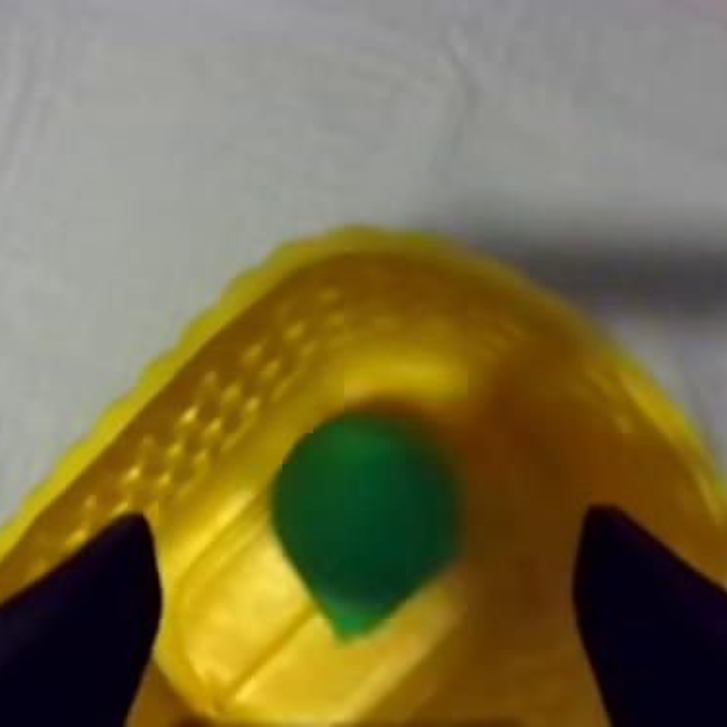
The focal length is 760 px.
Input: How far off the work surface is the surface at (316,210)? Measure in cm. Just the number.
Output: 0.0
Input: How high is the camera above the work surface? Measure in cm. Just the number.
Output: 28.0
